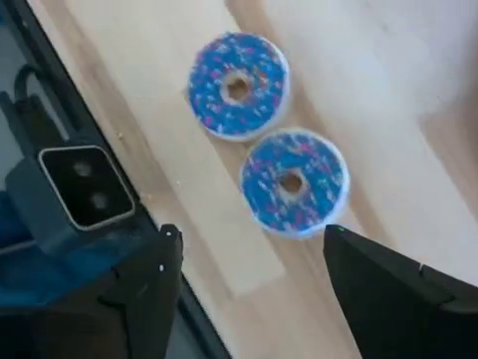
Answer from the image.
Range to the blue donut seen at [240, 55]?
A) 0.14 meters B) 0.06 meters C) 0.09 meters D) 0.23 meters
Answer: A
Set the gripper width for the blue donut seen at [240, 55]: how wide is it?
A) 0.05 meters B) 0.08 meters C) 0.13 meters
Answer: A
